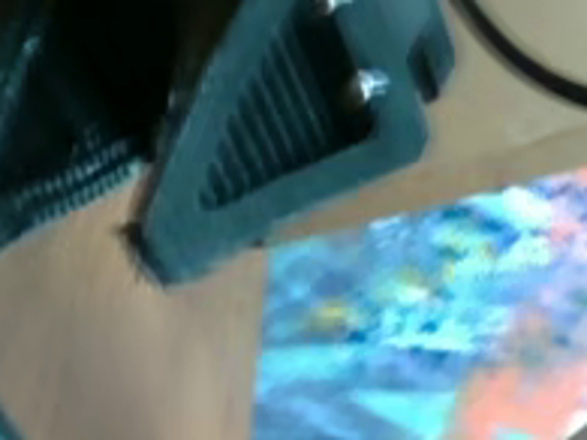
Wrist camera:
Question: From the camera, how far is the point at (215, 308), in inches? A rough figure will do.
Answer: 30 in

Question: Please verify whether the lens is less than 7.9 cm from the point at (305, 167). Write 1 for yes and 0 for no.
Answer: 0

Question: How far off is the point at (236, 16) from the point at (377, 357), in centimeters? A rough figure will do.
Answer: 100 cm

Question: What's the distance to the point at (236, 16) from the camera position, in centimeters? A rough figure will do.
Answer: 18 cm

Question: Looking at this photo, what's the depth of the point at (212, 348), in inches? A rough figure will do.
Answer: 29 in

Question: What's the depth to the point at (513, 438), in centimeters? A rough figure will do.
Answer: 119 cm

